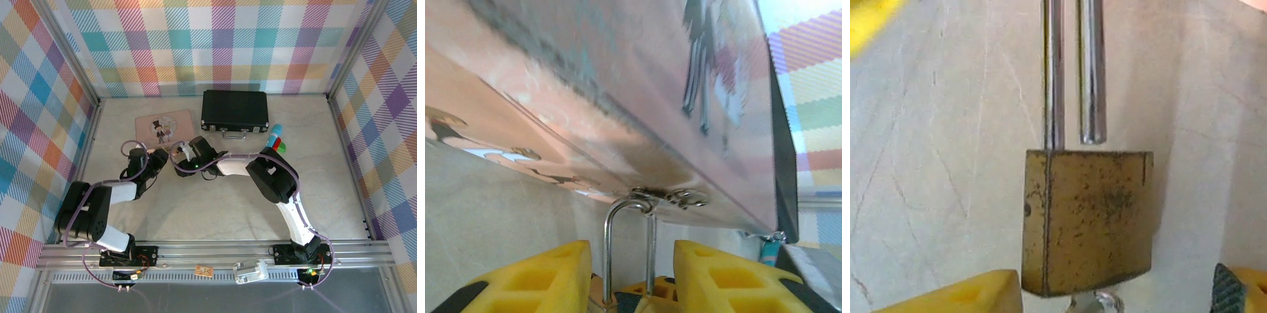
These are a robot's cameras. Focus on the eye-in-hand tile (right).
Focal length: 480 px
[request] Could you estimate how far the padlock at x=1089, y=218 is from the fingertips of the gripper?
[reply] 1.8 cm
